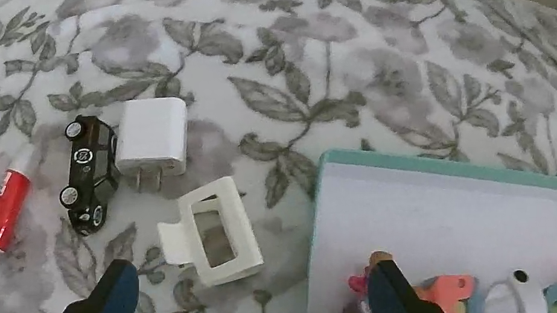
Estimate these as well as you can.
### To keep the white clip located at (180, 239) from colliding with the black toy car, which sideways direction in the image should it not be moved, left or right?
left

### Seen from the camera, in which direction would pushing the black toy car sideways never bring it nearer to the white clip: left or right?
left

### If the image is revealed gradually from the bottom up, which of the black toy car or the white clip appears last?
the black toy car

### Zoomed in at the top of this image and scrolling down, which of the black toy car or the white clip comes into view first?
the black toy car

